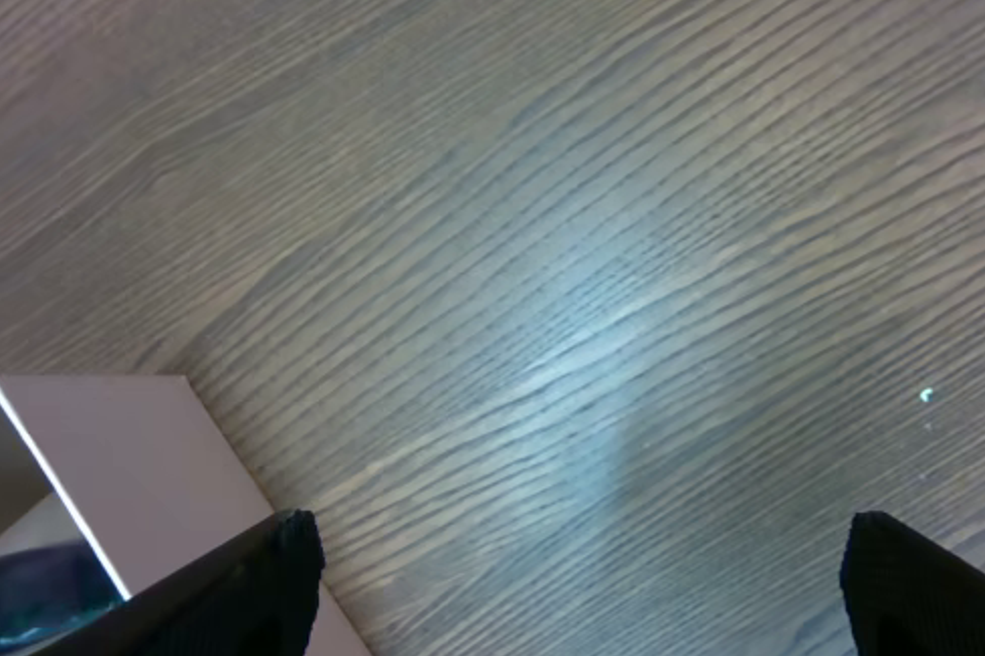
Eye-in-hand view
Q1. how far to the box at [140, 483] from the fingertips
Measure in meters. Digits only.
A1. 0.263

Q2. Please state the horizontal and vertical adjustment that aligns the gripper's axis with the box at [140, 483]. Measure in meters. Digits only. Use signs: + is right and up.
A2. [-0.185, -0.112]

